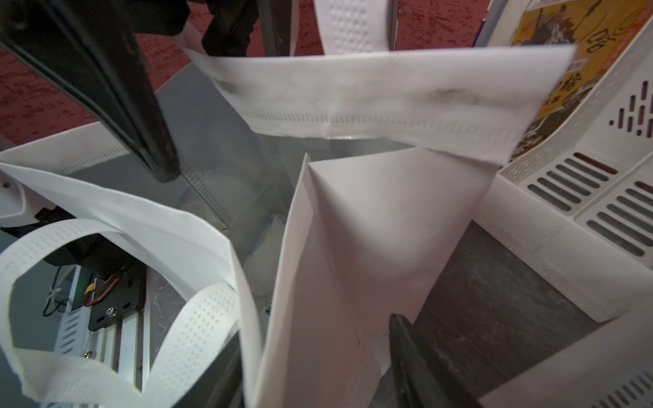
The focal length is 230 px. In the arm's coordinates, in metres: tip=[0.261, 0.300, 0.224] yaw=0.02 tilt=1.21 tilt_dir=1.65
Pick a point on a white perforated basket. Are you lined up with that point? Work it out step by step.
White perforated basket: at (568, 206)
Spot straight below the gripper: (353, 388)
Gap right in the image ≈ 0.334 m
Gap up in the image ≈ 0.195 m
Image right, in the arm's axes = (cos(yaw), sin(yaw)) = (cos(0.02), sin(0.02)) = (1.000, 0.020)
Image up, in the arm's axes = (-sin(yaw), cos(yaw)) = (-0.020, 1.000)
Move = gap right × image right + gap up × image up = 0.334 × (1.000, 0.020) + 0.195 × (-0.020, 1.000) = (0.330, 0.202) m
Target = tip + move = (0.261, 0.300) + (0.330, 0.202) = (0.591, 0.502) m
Distance to move = √(0.330² + 0.202²) = 0.387 m
Lined up (within 0.02 m)? 0.387 ≥ 0.02, so no
